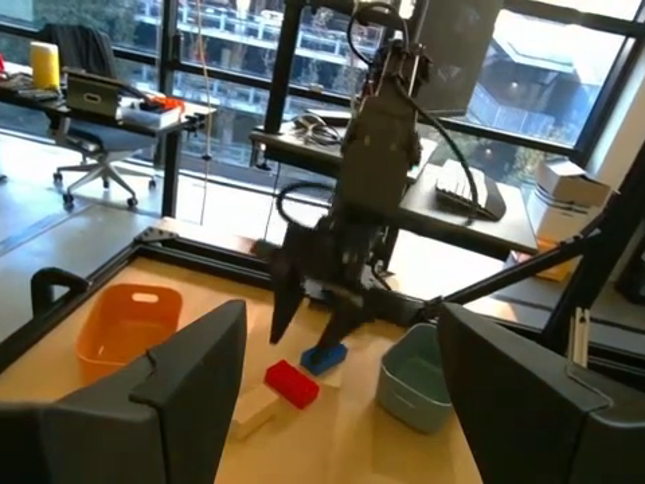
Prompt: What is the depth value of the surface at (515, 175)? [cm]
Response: 350 cm

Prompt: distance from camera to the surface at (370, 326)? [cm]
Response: 73 cm

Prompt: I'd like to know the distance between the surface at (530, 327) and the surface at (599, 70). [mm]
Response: 3176 mm

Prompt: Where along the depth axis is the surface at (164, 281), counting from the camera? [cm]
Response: 71 cm

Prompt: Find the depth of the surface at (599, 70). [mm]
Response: 3164 mm

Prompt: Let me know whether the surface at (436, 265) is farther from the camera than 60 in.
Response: no

